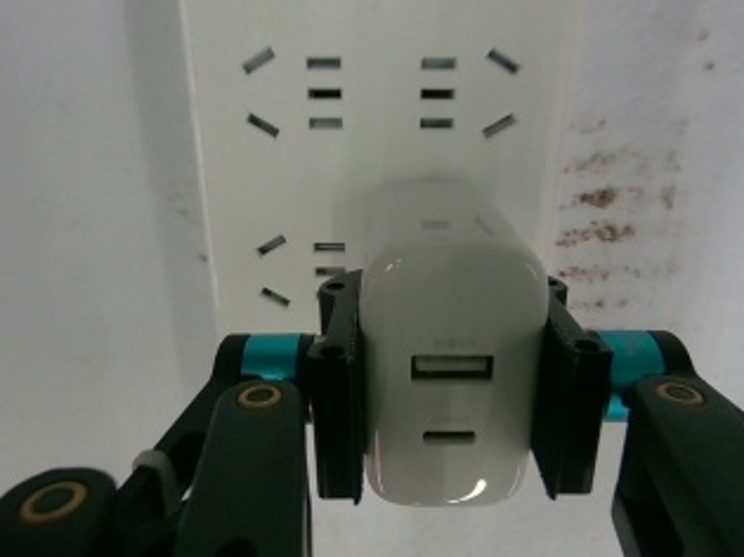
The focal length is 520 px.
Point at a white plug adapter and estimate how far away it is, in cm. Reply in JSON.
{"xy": [452, 282], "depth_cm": 7.9}
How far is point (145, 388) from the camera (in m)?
0.169
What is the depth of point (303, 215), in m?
0.122
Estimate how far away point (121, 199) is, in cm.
14.8
